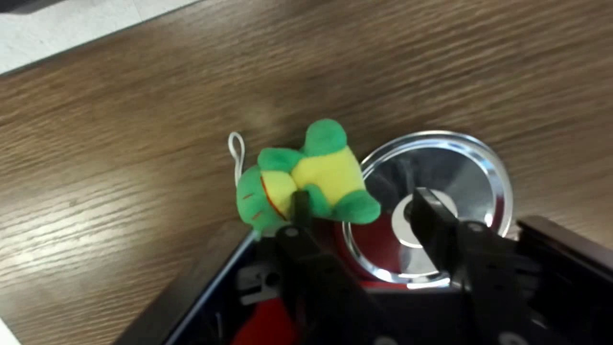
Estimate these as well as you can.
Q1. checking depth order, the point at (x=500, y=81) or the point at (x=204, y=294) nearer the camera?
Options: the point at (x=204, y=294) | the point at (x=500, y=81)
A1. the point at (x=204, y=294)

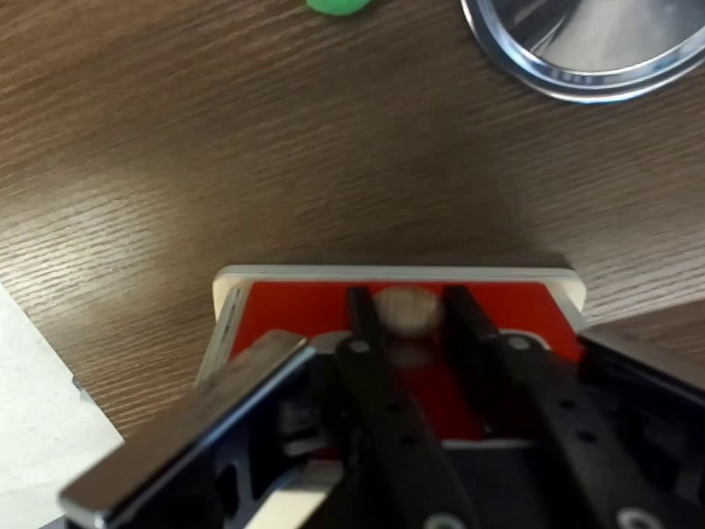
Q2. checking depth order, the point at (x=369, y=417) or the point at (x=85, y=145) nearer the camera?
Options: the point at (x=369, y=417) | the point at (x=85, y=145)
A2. the point at (x=369, y=417)

